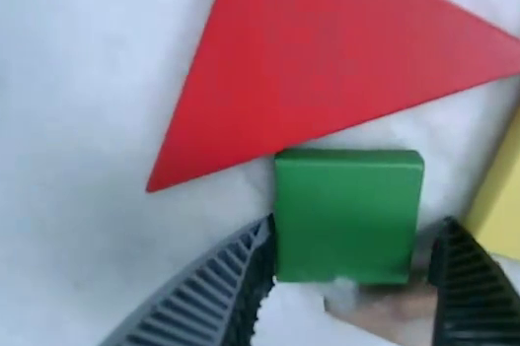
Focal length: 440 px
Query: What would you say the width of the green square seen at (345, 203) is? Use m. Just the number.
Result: 0.034
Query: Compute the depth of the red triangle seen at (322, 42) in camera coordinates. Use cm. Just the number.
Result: 9.2
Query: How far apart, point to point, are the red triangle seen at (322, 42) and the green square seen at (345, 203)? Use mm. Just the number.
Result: 38
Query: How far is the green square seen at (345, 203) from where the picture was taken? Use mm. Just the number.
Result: 106
